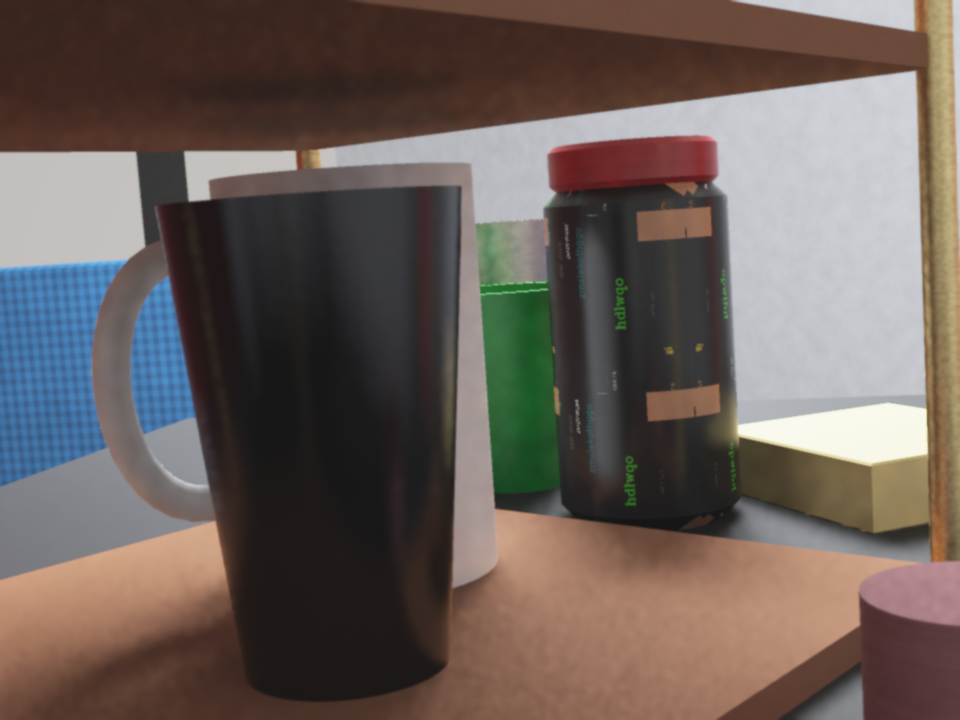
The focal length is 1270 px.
- Compute the depth of point (98, 708) in camera coordinates. Use centimeters. Number only.
= 27.2
- The box seen at (842, 466) is how far from the camera, in centimeters? Number only.
= 41.0
- How far into the scene is point (934, 635), counting from the camera, in centimeters? Number only.
= 19.6
- Out of the jar seen at (642, 332) and the cup seen at (327, 425), which is closer in?
= cup
- Next, the distance between the cup seen at (327, 425) and the jar seen at (642, 332). Use centimeters. Number only.
= 17.6
- If I'm looking through this camera, how far away is point (650, 380), in centimeters? Number only.
= 41.0
- Okay, point (513, 177) versus point (329, 196): which one's closer to the camera?
= point (329, 196)
